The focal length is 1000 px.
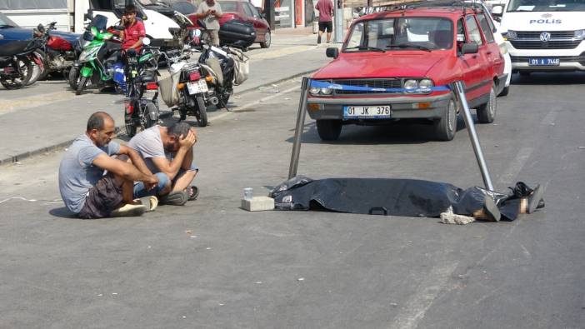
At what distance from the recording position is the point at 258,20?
107 feet

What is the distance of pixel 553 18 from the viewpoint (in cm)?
2019

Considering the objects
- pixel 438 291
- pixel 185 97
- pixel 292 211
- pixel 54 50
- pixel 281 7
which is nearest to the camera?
pixel 438 291

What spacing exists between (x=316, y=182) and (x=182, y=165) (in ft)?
4.31

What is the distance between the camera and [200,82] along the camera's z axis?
49.6 feet

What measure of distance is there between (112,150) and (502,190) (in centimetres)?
372

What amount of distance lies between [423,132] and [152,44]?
38.2ft

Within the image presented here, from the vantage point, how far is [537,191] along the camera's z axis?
8.55m

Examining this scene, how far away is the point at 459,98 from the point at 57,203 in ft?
13.1

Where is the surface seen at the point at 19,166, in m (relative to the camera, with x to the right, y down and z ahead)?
(-3.37, 0.02, 12.38)

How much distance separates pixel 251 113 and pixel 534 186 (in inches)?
311

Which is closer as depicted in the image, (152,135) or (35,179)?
(152,135)

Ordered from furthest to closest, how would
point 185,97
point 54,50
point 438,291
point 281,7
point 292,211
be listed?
1. point 281,7
2. point 54,50
3. point 185,97
4. point 292,211
5. point 438,291

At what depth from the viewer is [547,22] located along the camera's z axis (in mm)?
20188

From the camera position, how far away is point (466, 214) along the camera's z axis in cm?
841

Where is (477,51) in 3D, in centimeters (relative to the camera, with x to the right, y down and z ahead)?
(248, -152, 1348)

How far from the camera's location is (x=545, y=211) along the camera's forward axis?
28.5 ft

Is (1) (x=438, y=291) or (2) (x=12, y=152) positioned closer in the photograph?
(1) (x=438, y=291)

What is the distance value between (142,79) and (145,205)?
5.43 meters

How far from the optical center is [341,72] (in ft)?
42.6

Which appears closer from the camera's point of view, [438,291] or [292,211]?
[438,291]

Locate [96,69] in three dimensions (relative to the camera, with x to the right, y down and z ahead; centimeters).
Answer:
(-379, -184, 1938)

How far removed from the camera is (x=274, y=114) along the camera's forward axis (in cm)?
1681
